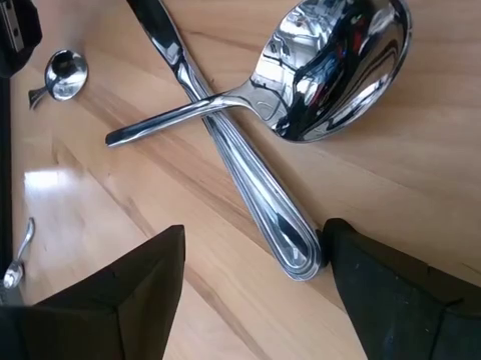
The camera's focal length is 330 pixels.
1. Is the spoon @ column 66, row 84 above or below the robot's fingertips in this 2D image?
above
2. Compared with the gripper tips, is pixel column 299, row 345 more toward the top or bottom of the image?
bottom
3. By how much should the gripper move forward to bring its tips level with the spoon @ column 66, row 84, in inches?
6.1 inches
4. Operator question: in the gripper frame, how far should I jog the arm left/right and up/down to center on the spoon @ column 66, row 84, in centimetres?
13.6 centimetres to the left; 4.3 centimetres up
